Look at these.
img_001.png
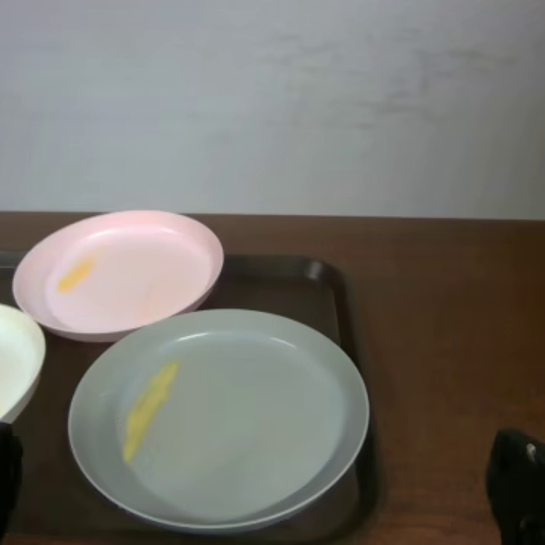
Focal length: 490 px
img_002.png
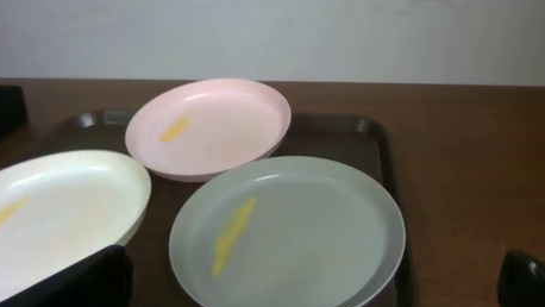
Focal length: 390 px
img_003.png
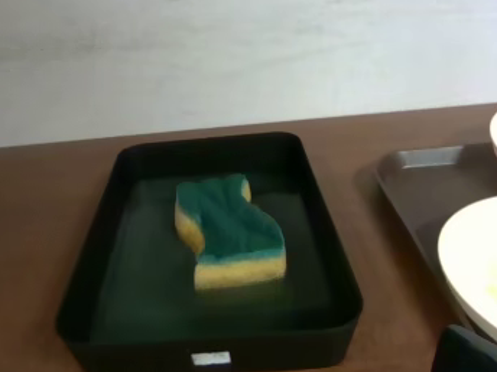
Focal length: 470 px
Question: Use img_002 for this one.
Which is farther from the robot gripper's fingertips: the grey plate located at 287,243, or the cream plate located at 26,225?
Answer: The cream plate

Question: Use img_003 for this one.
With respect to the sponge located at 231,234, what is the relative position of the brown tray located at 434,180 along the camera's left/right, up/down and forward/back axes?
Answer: Right by 0.203 m, then up by 0.043 m, then forward by 0.092 m

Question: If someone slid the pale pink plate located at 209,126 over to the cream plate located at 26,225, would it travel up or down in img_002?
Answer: Down

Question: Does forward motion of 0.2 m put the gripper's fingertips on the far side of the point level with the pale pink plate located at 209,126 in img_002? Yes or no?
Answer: No

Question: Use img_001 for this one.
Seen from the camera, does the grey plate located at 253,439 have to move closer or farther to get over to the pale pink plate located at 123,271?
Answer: Farther

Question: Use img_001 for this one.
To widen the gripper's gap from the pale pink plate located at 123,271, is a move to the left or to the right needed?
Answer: Right

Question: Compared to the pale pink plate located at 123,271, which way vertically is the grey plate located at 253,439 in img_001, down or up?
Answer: Down

